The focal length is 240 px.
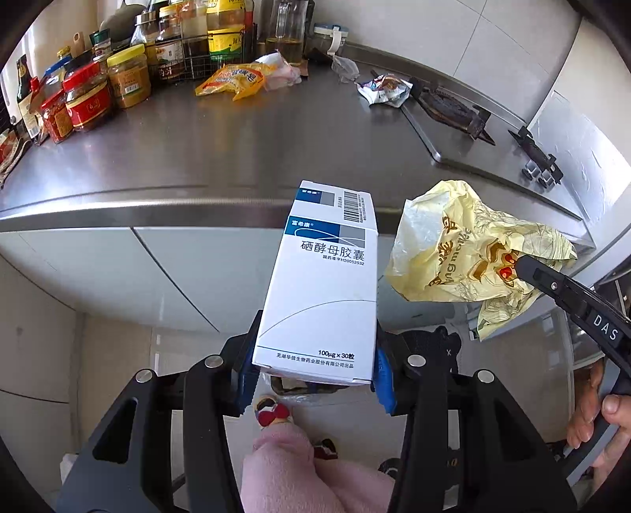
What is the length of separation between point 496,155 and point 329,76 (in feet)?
1.222

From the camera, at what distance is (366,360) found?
8.1 cm

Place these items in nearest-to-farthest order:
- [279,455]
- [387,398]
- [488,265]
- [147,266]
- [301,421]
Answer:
1. [387,398]
2. [488,265]
3. [147,266]
4. [279,455]
5. [301,421]

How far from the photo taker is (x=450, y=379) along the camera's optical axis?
0.220ft

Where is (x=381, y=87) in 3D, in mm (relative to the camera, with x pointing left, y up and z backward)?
(-111, 282, -330)

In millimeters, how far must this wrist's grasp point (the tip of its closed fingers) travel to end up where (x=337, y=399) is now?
867

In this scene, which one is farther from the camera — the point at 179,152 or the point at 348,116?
the point at 348,116

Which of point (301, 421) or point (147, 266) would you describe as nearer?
point (147, 266)

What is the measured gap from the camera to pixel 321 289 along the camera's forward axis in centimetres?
9.5

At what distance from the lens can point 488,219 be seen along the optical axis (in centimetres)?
13.9

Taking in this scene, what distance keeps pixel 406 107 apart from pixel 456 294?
35.7cm

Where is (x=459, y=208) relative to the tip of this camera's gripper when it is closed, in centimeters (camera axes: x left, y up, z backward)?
(-9.9, 6.6, -1.4)

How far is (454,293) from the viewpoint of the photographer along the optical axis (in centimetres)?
15.0

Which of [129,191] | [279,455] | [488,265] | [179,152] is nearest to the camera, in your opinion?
[488,265]

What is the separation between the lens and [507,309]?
145 mm

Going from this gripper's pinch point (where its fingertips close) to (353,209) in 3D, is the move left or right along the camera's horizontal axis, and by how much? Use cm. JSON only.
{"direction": "right", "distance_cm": 2.0}

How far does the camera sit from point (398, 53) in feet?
1.632

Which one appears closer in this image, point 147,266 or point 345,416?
point 147,266

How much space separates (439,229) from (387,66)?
0.666m

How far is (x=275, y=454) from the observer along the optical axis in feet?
1.617

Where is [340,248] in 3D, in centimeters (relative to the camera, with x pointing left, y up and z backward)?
(-1.1, 0.3, -10.7)

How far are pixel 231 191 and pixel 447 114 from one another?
442 millimetres

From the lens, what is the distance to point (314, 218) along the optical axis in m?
0.116

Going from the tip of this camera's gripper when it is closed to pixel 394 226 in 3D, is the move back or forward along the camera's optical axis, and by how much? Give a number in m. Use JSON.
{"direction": "forward", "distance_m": 0.104}

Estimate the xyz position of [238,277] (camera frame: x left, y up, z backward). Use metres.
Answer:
(0.125, -0.037, -0.378)

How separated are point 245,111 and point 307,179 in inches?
6.19

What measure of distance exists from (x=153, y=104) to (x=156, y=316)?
24.55 inches
